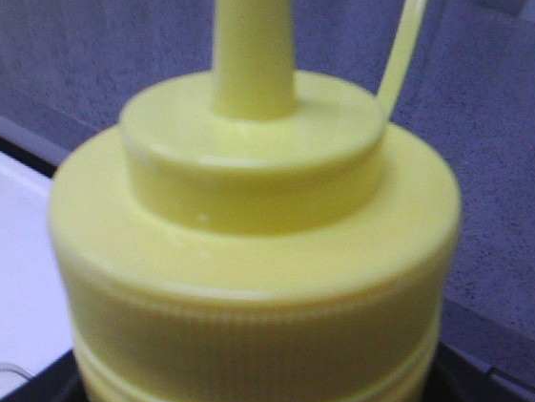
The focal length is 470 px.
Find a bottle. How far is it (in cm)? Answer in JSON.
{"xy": [254, 234], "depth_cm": 5.9}
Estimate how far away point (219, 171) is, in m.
0.056
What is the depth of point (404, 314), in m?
0.061
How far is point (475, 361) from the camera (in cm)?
31.9
